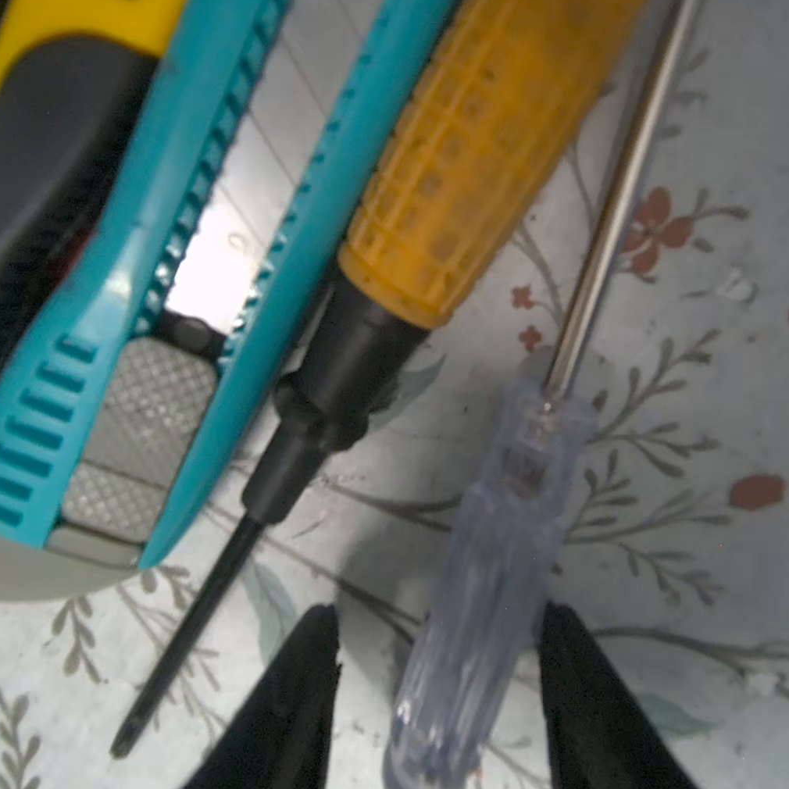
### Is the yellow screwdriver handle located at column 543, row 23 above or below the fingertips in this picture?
above

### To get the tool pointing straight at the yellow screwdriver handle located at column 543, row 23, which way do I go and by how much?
right: 1.4 centimetres / up: 9.1 centimetres

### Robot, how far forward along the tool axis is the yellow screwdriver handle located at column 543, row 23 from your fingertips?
1.2 centimetres

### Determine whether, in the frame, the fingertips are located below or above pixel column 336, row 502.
below

